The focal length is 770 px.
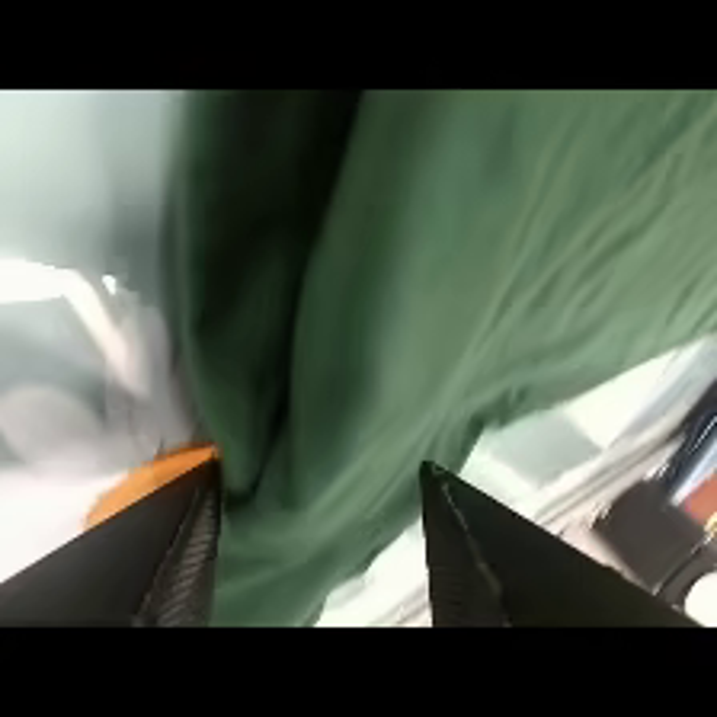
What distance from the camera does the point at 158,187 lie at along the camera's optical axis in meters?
0.113

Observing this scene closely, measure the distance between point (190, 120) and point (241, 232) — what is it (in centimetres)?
2.5

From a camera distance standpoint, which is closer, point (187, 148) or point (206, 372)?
point (187, 148)

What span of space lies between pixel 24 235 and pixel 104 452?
0.180 ft

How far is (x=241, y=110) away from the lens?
0.114 m

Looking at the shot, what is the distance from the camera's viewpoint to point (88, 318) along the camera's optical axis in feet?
0.399

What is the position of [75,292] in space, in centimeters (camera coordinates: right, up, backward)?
(-3.9, 1.2, -11.6)

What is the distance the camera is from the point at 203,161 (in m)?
0.115

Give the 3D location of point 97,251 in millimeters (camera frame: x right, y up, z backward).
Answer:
(-35, 18, -114)

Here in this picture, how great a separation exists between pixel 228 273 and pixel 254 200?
1.5cm

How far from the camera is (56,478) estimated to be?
0.142 meters

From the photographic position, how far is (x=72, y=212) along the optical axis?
10.7 centimetres

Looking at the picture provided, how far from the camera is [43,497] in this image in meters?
0.144

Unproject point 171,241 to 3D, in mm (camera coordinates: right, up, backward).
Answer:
(-26, 21, -123)

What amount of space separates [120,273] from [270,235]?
29mm

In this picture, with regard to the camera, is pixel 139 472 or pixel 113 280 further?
pixel 139 472

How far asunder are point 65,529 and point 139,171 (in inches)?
3.16

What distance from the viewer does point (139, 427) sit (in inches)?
5.83

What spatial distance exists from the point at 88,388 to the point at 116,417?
12 millimetres

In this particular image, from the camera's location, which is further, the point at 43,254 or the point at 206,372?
the point at 206,372

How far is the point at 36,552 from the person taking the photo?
0.154 meters
